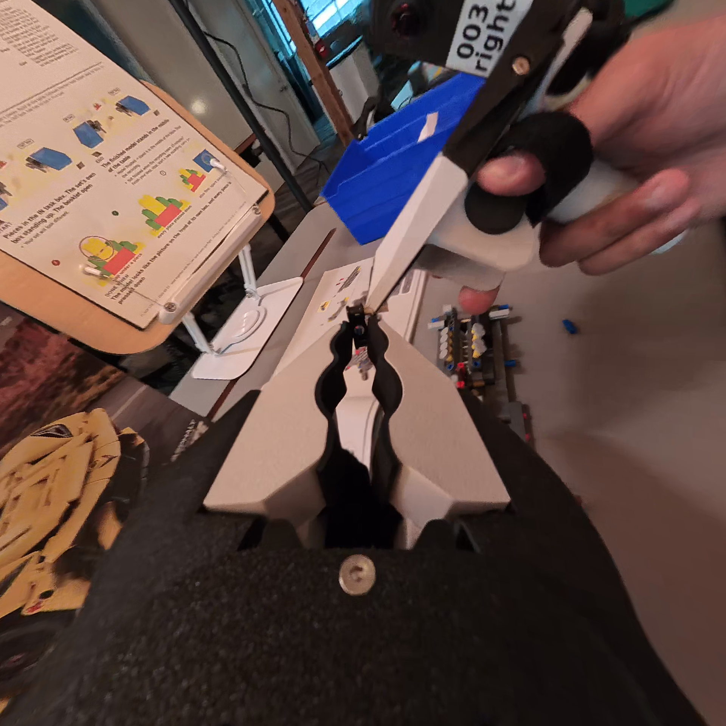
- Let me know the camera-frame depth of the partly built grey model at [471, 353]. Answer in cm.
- Close to 23.8 centimeters.
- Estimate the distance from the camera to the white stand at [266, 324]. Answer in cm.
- I'd say 51.0 centimeters.
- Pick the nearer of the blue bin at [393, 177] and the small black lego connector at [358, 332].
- The small black lego connector is nearer.
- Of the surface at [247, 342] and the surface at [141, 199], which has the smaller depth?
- Going with the surface at [141, 199].
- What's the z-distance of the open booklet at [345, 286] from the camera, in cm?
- Maybe 45.3 centimeters.
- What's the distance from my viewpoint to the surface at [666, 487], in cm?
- 16.1 centimeters.
